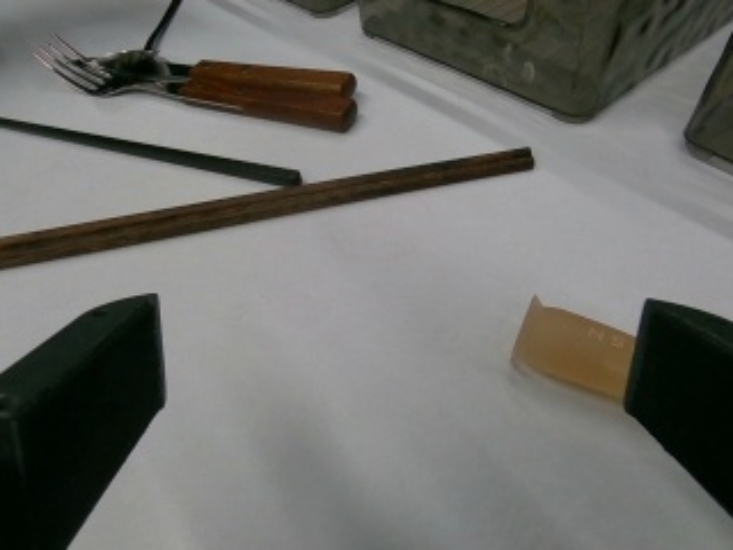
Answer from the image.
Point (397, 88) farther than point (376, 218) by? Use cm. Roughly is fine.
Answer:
6 cm
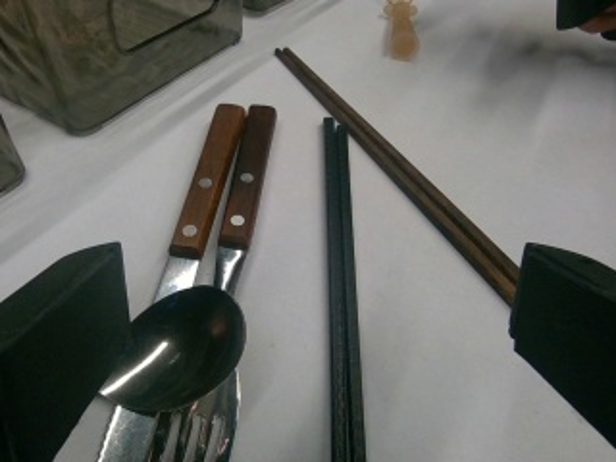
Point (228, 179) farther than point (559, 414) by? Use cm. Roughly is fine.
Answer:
5 cm
